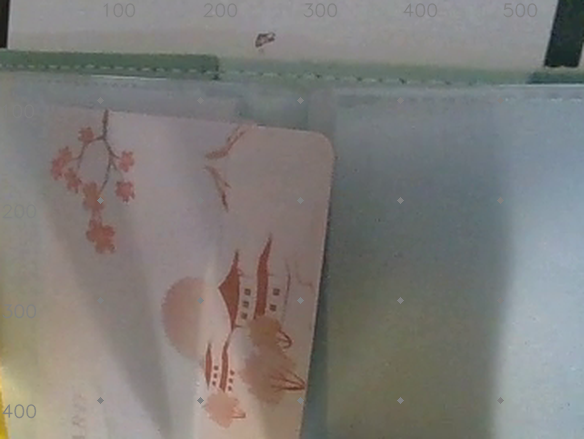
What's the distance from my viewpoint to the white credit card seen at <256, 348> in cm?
9.1 centimetres.
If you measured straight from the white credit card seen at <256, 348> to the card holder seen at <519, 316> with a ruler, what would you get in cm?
3.6 centimetres.
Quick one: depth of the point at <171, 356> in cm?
9.8 centimetres.
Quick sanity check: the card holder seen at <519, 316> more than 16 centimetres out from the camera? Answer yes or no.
No.
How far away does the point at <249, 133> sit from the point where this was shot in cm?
8.9 centimetres.
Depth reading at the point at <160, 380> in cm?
9.9 centimetres.
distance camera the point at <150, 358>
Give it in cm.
9.9 centimetres.
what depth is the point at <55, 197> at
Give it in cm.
10.6 centimetres.
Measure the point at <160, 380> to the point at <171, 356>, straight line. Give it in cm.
0.5 centimetres.
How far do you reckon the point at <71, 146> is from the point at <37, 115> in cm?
1.0 centimetres.
